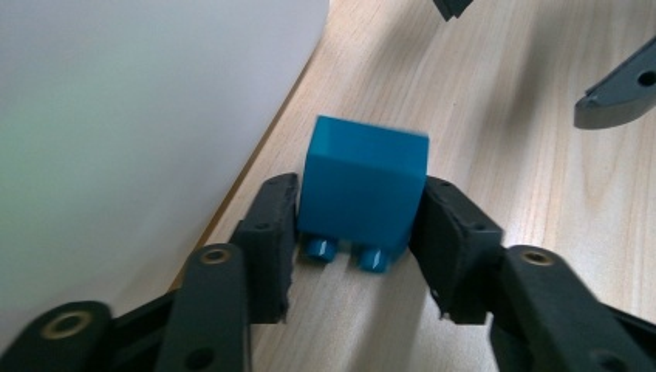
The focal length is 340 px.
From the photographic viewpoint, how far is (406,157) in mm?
83

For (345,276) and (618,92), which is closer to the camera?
(618,92)

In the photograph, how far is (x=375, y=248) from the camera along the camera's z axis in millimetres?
91

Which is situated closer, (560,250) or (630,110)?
(630,110)

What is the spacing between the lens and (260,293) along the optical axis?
0.07 metres

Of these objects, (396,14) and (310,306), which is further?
(396,14)

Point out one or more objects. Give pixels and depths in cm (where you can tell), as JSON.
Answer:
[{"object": "wooden table", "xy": [464, 93], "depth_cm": 13.8}, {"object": "blue block", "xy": [364, 186], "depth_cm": 8.3}, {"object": "white bin", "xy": [116, 117]}]

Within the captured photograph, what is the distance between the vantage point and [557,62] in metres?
0.14

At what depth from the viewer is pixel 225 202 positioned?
11.8 cm

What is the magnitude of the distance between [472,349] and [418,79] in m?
0.10

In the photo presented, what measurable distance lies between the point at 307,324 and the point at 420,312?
0.04 m

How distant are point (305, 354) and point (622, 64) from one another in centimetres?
10.6

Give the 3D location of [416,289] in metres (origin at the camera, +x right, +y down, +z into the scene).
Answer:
(0.028, 0.033, 0.105)

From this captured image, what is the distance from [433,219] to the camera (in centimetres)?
8.1

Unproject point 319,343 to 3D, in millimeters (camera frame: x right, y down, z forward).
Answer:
(-2, 47, 98)

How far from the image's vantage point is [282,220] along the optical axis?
0.07 metres

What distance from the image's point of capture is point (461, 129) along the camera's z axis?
0.13 m

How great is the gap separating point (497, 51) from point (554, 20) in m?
0.04
